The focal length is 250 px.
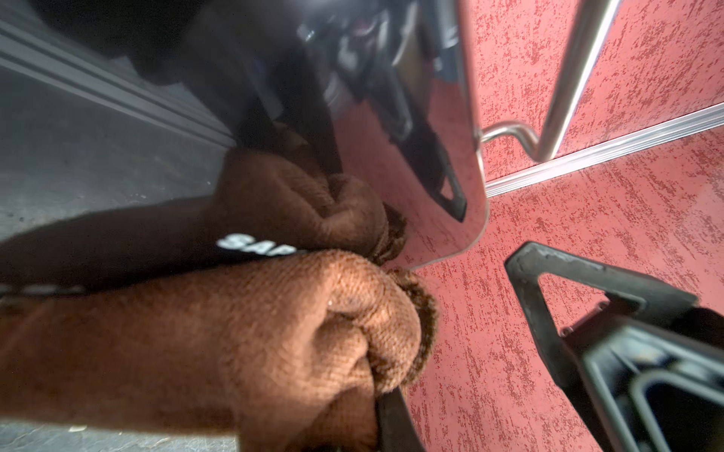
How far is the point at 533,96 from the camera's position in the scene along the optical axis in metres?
0.54

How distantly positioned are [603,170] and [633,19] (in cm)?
36.6

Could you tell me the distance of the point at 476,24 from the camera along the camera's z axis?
1.396 ft

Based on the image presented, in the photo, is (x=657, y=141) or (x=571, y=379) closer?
(x=571, y=379)

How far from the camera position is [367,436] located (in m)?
0.06

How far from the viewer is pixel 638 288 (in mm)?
106

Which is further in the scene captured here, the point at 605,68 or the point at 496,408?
the point at 496,408

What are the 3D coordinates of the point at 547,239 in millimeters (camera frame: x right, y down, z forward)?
(498, 37, 671)

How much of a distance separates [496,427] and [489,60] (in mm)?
721

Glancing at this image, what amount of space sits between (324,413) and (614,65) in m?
0.74

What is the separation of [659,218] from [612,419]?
81.3 centimetres

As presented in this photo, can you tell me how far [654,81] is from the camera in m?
0.53

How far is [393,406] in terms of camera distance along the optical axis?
69mm

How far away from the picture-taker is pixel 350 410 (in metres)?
0.06

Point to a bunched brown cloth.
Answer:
(274, 325)

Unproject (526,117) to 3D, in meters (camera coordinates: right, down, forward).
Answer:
(0.390, -0.232, 0.590)

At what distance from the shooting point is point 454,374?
645mm

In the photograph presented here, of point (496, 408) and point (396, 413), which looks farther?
point (496, 408)
